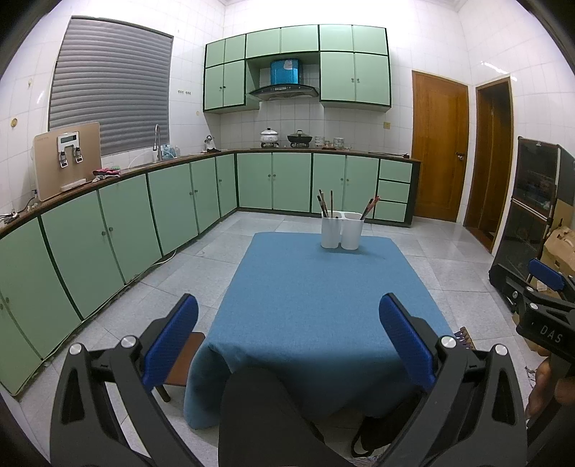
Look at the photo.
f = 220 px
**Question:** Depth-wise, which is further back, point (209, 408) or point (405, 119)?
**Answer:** point (405, 119)

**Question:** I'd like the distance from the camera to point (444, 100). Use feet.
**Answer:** 6.4

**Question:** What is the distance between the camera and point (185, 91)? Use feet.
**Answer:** 6.7

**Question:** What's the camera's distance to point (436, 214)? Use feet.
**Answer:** 8.6

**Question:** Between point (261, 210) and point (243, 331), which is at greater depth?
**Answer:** point (261, 210)

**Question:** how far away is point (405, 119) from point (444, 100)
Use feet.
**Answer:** 2.3

